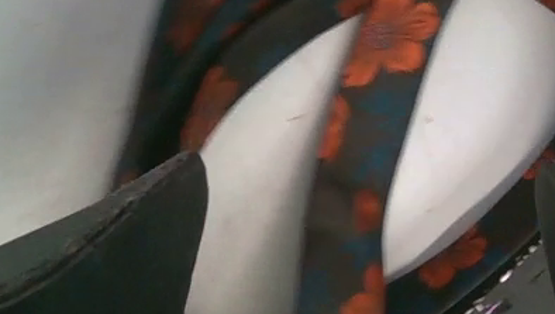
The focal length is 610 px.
Given 20 centimeters, is point (217, 109) nearer the camera than that? Format: JSON
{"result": false}
Range to point (148, 227)? In cm, please. Round it. Format: JSON
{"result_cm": 12}
How far away from the viewer does point (451, 159) sit? In cm, please. Round it. Format: JSON
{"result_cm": 29}
Depth to point (490, 141), please. In cm, please. Round it. Format: JSON
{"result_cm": 29}
How far off is point (93, 104) from whoever took this picture? In cm, please. Round it. Format: JSON
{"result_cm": 27}
